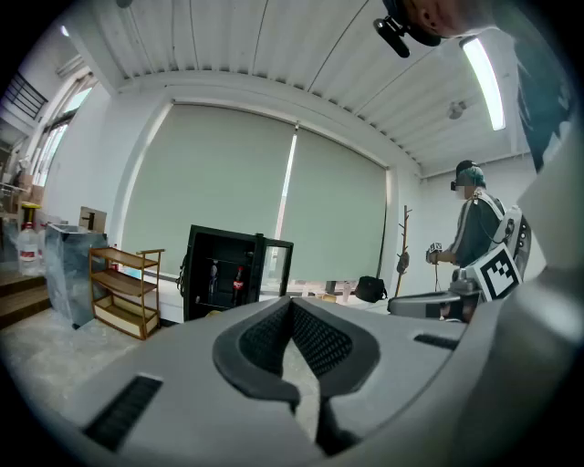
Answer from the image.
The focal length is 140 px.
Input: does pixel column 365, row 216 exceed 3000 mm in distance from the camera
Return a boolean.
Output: False
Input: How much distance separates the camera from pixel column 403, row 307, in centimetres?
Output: 15 cm.
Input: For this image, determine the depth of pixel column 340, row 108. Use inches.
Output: Estimated at 57 in.
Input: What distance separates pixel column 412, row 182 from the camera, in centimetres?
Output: Close to 215 cm.
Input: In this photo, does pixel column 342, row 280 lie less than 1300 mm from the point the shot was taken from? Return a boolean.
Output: False
